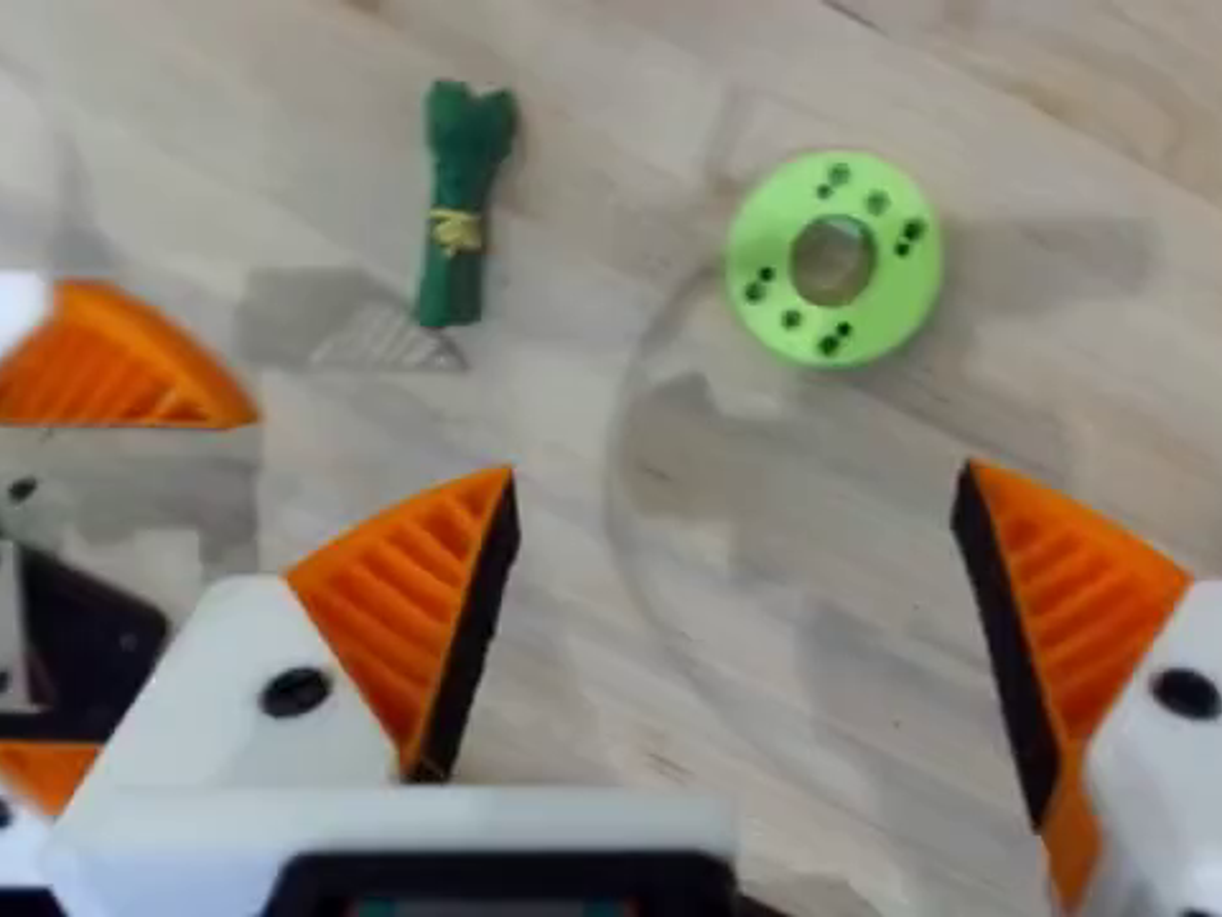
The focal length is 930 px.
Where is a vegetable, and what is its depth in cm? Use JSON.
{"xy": [462, 197], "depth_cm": 38.7}
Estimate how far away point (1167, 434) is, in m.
0.408
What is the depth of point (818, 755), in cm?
44.1
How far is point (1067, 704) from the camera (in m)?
0.139
